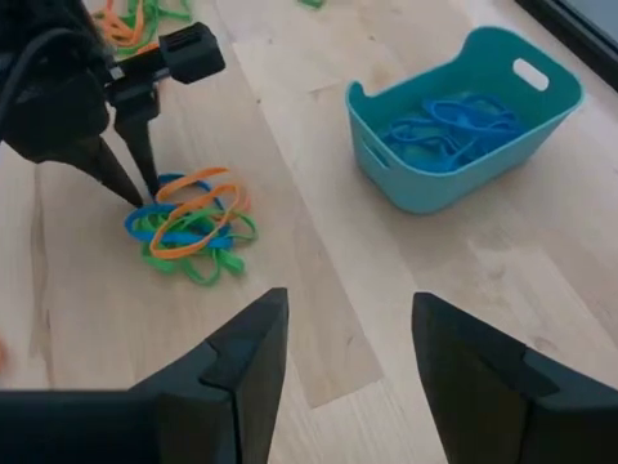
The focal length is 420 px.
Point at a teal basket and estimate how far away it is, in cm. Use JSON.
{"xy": [422, 192], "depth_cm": 27.0}
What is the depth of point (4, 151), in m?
0.35
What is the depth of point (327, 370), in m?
0.25
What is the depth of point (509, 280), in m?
0.28
